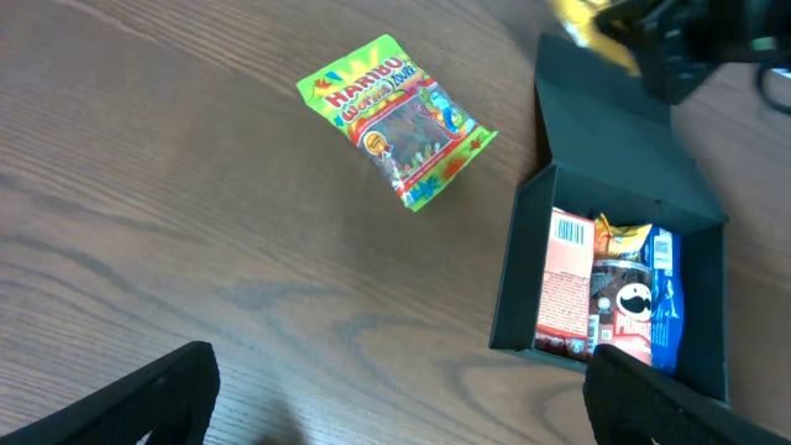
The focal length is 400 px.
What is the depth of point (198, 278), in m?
0.375
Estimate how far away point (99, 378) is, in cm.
33.9
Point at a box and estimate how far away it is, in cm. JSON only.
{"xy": [622, 173], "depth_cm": 40.8}
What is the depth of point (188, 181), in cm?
39.7
